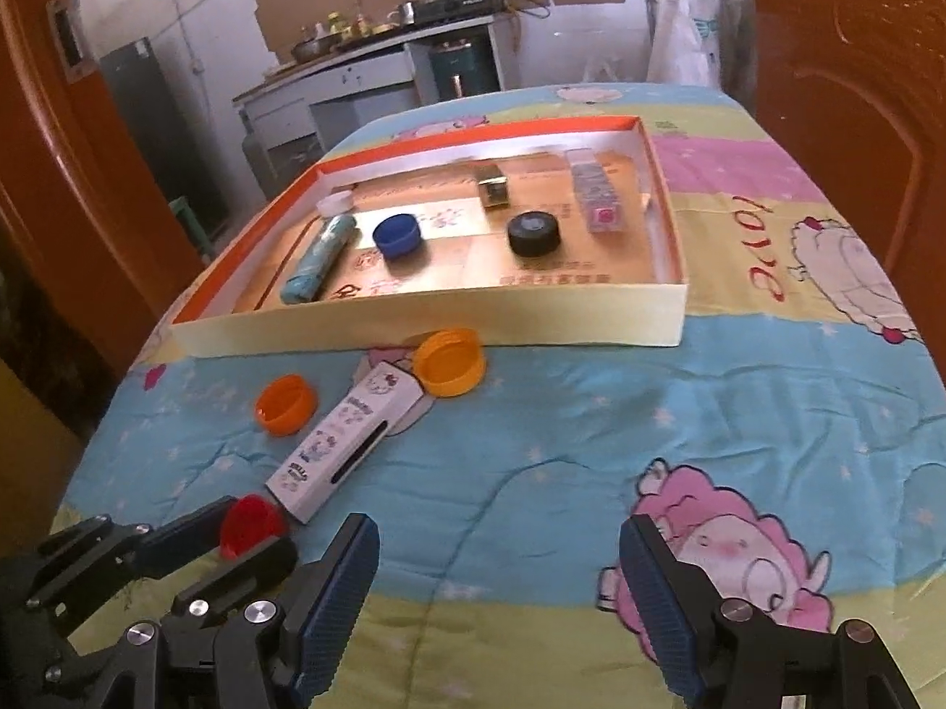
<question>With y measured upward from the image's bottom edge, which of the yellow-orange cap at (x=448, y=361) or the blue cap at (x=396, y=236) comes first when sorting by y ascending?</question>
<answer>the yellow-orange cap</answer>
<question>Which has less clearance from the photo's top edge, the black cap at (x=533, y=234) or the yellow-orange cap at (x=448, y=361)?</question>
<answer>the black cap</answer>
